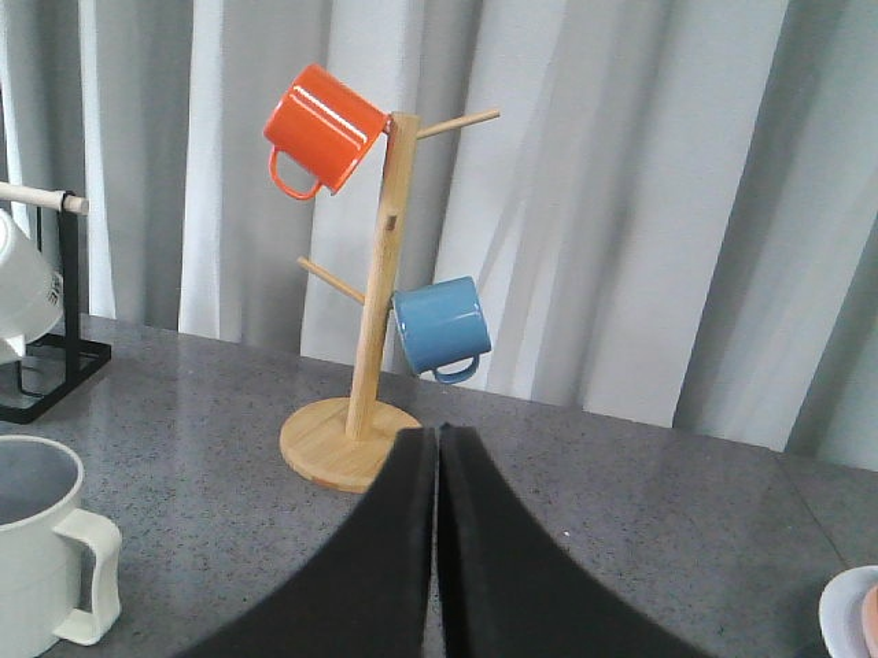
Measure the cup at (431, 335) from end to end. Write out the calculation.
Real span ≈ 6.8 cm
Edge pixels: (402, 343), (485, 322)
Span in the image = √((485 − 402)² + (343 − 322)²) = 86 px
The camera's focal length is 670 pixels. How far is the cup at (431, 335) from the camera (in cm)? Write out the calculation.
Distance = focal length × real span / span in the image = 670 × 6.8 / 86 = 53.0 cm
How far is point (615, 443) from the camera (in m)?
0.680
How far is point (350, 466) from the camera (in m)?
0.555
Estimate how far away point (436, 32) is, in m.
0.622
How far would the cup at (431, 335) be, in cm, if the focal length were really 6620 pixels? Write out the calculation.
Distance = focal length × real span / span in the image = 6620 × 6.8 / 86 = 523.4 cm
